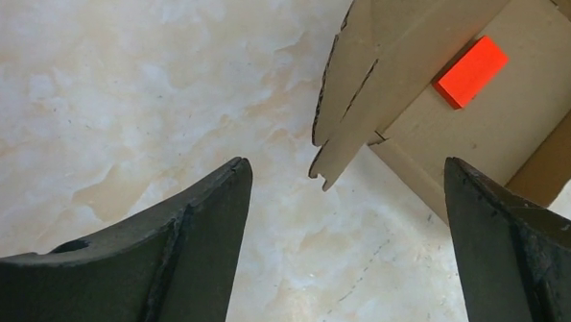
<question>In a left-to-right mirrored copy of this picture, which half holds the part of the box at x=535, y=14: left or right?</question>
<answer>left</answer>
<question>Hit the box at x=535, y=14 sideways toward the farthest side edge of the frame. Which way is that, left or right?</question>
<answer>left</answer>
